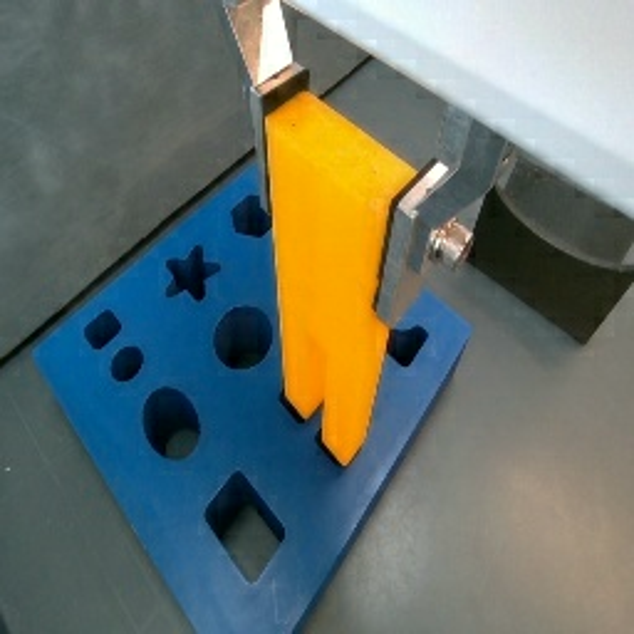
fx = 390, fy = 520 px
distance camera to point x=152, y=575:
0.250 m.
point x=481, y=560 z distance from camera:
0.255 m.
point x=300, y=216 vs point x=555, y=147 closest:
Point x=555, y=147.
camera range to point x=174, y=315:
0.285 m.
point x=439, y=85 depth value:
0.074 m.
